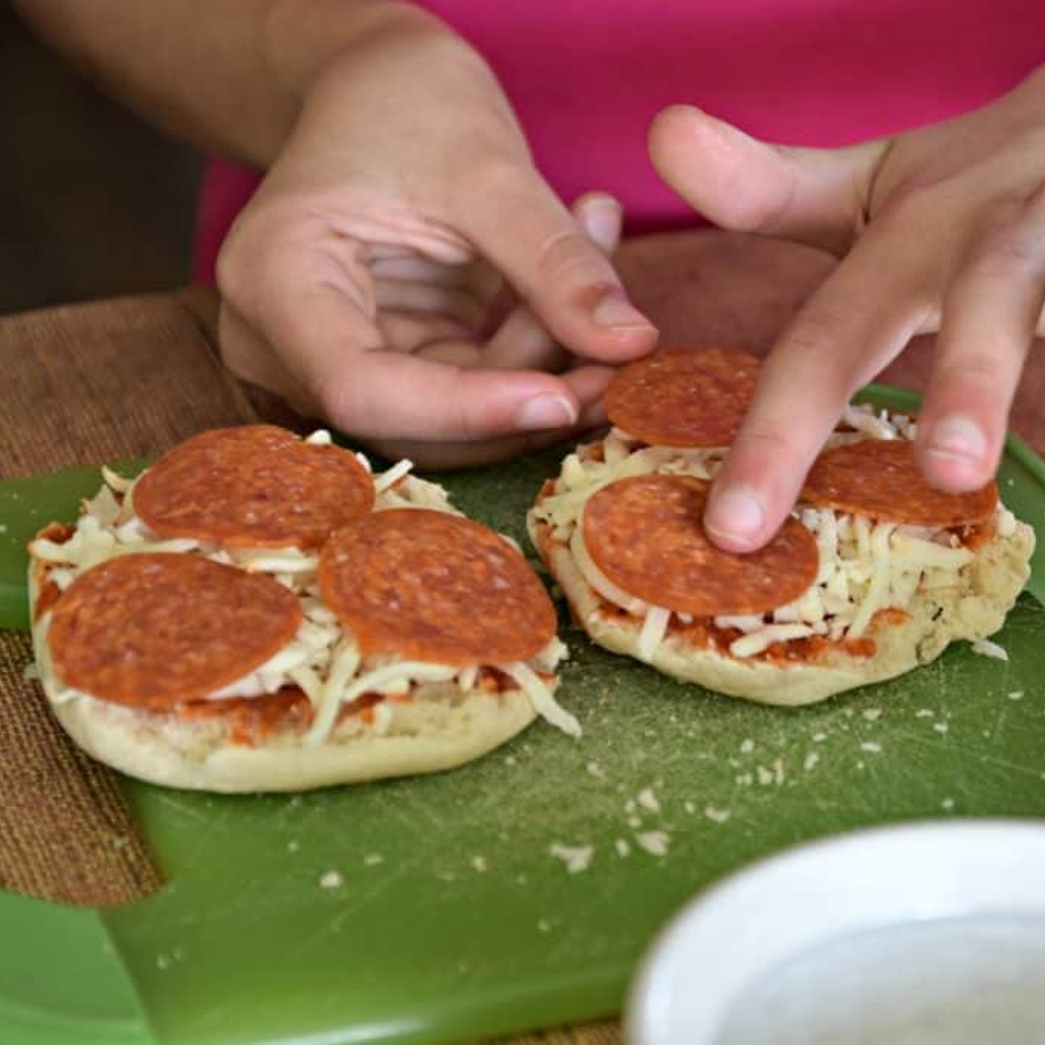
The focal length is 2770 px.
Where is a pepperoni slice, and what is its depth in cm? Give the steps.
Location: (167, 628)
Opposite edges: (48, 640), (301, 611)
Size in the image = √((301 - 48)² + (640 - 611)²) = 255 px
Actual size ≈ 4.2 cm
Depth = focal length × actual size / size in the image = 2770 × 4.2 / 255 = 45.6 cm
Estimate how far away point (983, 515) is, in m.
0.498
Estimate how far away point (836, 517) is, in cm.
49.6
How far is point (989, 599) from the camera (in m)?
0.496
